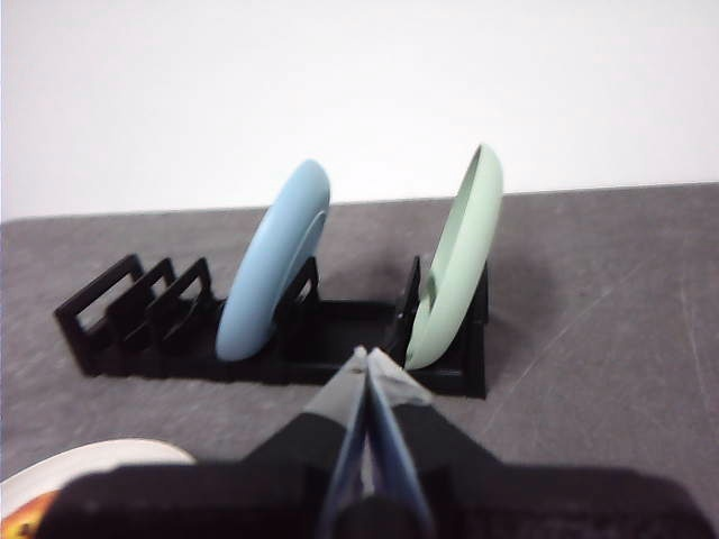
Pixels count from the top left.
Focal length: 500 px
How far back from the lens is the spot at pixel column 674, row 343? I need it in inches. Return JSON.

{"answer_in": 17.6}

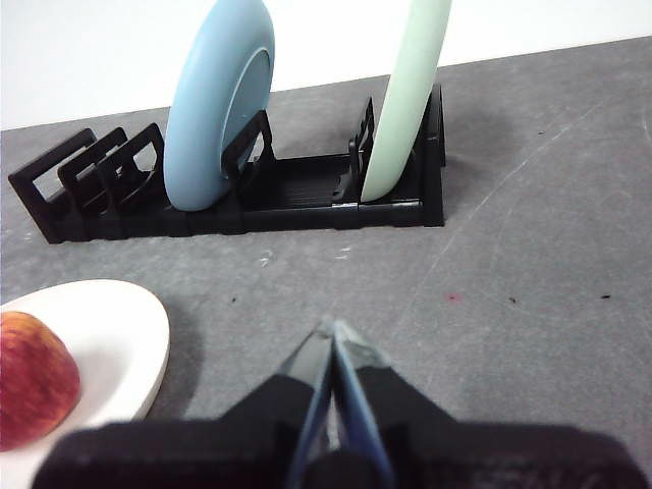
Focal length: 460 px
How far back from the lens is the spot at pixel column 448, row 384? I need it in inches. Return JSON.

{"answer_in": 9.9}

